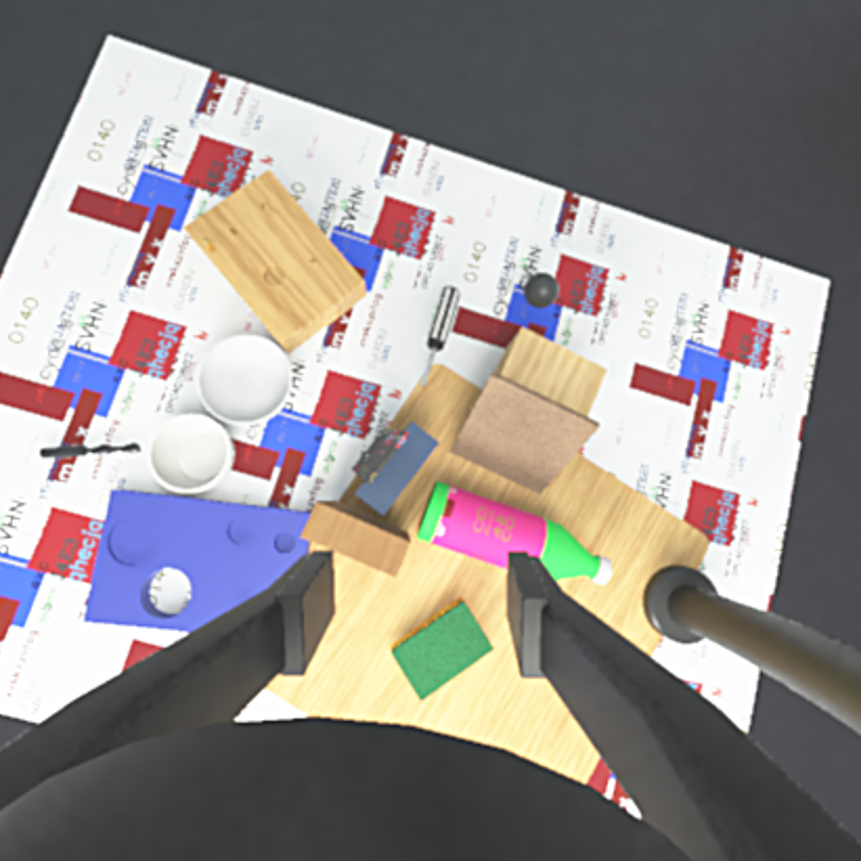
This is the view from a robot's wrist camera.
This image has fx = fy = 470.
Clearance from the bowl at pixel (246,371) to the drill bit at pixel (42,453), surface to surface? approximately 9 centimeters
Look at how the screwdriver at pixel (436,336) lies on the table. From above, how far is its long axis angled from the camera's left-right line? approximately 74 deg
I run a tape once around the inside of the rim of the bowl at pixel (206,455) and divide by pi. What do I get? approximately 8 centimeters
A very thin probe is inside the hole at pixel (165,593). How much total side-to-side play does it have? approximately 5 centimeters
